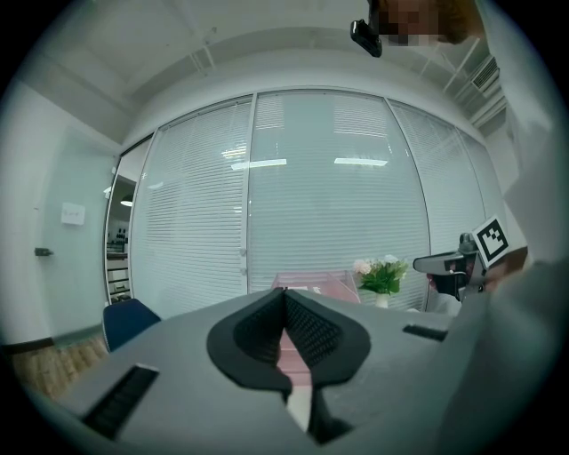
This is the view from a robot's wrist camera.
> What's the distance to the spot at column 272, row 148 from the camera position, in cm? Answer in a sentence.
The spot at column 272, row 148 has a depth from the camera of 74.3 cm.
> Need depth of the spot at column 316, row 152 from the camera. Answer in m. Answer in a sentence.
The distance from the camera to the spot at column 316, row 152 is 0.719 m.
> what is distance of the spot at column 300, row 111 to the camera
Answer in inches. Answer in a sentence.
The spot at column 300, row 111 has a depth from the camera of 30.8 in.
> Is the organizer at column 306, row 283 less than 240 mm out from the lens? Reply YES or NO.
NO
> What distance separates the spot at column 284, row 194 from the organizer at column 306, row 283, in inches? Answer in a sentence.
The segment joining the spot at column 284, row 194 and the organizer at column 306, row 283 has a length of 17.9 in.
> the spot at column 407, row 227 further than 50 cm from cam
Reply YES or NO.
YES
